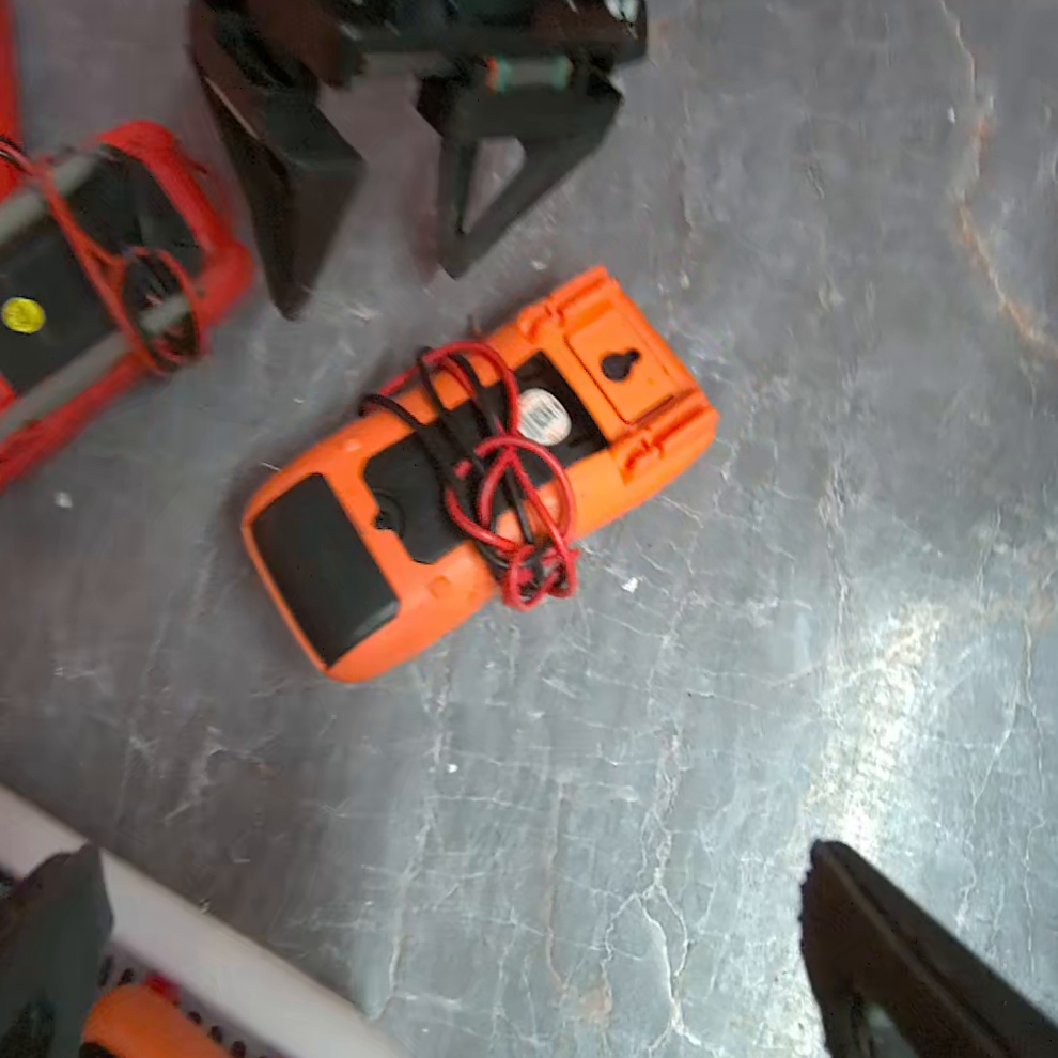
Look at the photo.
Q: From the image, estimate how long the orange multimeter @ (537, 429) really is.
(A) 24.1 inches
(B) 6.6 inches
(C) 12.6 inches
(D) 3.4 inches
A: B
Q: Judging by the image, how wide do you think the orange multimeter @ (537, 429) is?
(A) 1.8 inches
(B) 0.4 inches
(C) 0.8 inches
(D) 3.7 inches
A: D
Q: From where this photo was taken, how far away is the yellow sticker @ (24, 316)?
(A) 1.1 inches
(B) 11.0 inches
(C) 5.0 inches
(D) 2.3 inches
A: B
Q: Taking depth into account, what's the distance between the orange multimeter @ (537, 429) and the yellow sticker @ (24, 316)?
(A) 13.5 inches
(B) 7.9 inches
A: B
